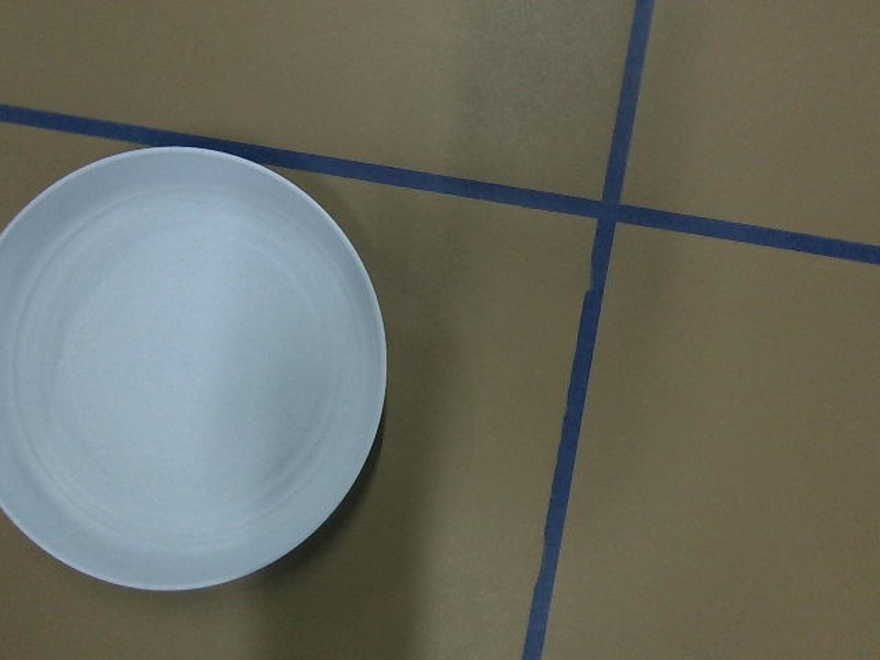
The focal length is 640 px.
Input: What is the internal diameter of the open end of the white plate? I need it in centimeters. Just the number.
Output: 21.8
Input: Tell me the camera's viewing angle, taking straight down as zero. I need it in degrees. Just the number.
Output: 3
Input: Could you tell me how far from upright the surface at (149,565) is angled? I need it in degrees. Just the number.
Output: 49
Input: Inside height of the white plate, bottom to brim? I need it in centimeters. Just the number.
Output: 2.1
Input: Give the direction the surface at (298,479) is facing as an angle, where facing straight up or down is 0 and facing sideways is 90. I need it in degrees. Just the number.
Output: 20
